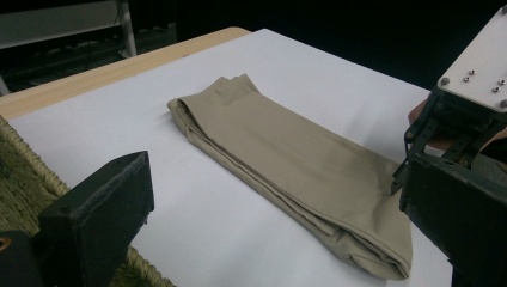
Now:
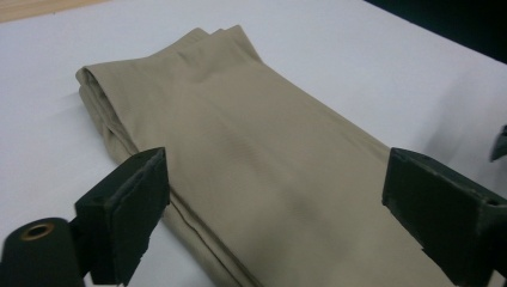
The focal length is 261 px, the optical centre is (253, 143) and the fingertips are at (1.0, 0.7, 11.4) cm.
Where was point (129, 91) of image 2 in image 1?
[195, 110]
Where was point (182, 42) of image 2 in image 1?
[215, 85]
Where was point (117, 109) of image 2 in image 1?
[197, 117]
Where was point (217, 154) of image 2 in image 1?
[244, 137]
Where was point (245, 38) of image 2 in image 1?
[249, 80]
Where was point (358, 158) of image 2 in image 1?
[315, 137]
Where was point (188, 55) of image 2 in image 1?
[220, 91]
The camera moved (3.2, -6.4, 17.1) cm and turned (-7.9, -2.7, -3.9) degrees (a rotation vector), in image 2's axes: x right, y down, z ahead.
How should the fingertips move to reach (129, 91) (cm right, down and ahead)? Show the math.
Match in image 1: (195, 110)
Lens distortion: small
Corrected for the turn = (195, 110) rotated by (7.9, 2.7, 3.9) degrees = (210, 69)
Shift in x = 210 - 129 = 81 px
Pixels from centre = 210 - 253 = -43 px
Depth = (focal length * move right - pixels from centre * move ahead) / shift = (261 * 3.2 - (-43) * 17.1) / 81 = (835.2 - (-735.3)) / 81 = 1570.5 / 81 = 19.4 cm
Right of the camera = (x - centre x) * depth / focal length = (129 - 253) * 19.4 / 261 = -9.2 cm
Down from the camera = (y - centre y) * depth / focal length = (91 - 143) * 19.4 / 261 = -3.9 cm
Offset = (right, down, depth) - fingertips = (-9.2, -3.9, 19.4) - (1.0, 0.7, 11.4) = (-10.2, -4.6, 8.0) cm
Is that point where the fingertips would close? no
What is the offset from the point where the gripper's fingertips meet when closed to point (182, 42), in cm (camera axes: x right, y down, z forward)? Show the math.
Match in image 1: (215, 85)
Lens distortion: small
Corrected for the turn = (215, 85) rotated by (7.9, 2.7, 3.9) degrees = (232, 44)
Shift in x = 232 - 182 = 50 px
Pixels from centre = 232 - 253 = -21 px
Depth = (focal length * move right - pixels from centre * move ahead) / shift = (261 * 3.2 - (-21) * 17.1) / 50 = (835.2 - (-359.1)) / 50 = 1194.3 / 50 = 23.9 cm
Right of the camera: about -6.6 cm
Down from the camera: about -9.3 cm
Offset = (right, down, depth) - fingertips = (-6.6, -9.3, 23.9) - (1.0, 0.7, 11.4) = (-7.6, -10.0, 12.5) cm
Is that point where the fingertips would close? no
